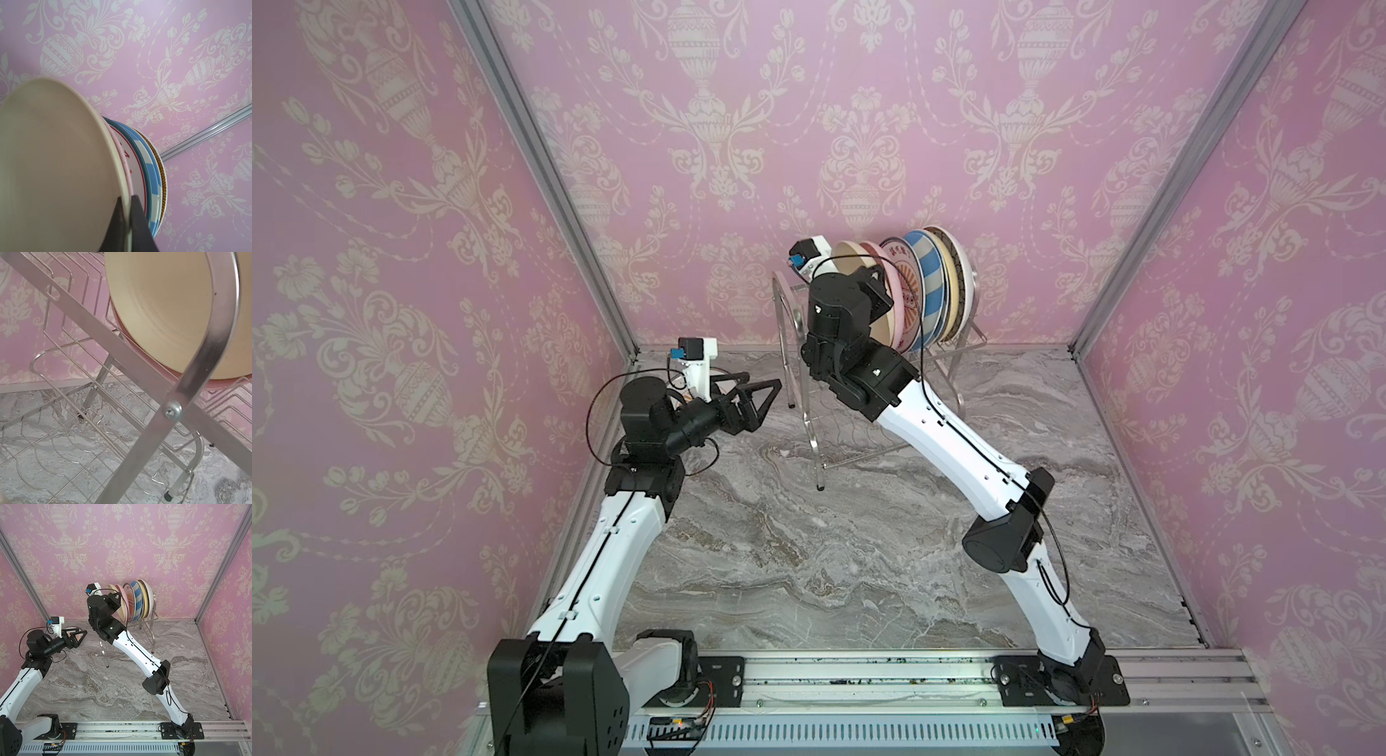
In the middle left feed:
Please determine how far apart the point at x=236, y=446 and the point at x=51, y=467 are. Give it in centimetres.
approx 40.3 cm
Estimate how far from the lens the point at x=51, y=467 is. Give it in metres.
Roughly 0.501 m.
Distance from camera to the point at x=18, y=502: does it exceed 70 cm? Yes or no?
No.
